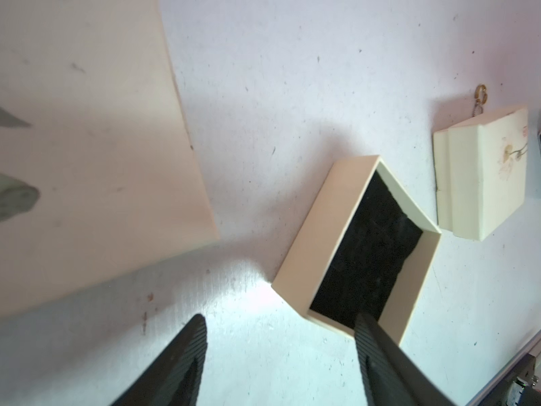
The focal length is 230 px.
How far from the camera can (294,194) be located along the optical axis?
13.1 centimetres

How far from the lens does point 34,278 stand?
7.0 centimetres

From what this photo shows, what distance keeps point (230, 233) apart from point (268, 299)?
0.145 ft

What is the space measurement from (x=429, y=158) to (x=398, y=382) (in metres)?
0.181

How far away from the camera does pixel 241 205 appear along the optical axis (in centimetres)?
11.8

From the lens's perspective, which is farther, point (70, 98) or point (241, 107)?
point (241, 107)

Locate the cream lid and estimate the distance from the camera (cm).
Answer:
[59,140], 6.9 cm

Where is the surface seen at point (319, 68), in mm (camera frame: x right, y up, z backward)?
(28, 73, -129)

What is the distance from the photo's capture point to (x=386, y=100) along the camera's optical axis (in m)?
0.157

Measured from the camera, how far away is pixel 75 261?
74mm

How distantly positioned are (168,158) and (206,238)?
3.1cm

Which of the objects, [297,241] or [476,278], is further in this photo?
[476,278]

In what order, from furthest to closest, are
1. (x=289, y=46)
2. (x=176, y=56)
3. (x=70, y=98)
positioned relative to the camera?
1. (x=289, y=46)
2. (x=176, y=56)
3. (x=70, y=98)

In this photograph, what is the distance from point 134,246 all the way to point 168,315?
1.77 inches

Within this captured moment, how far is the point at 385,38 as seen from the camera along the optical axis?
15.0 centimetres

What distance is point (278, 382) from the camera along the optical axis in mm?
141

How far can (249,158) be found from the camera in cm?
11.6

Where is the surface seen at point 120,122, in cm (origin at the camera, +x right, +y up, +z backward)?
(-4.8, 2.4, -7.5)
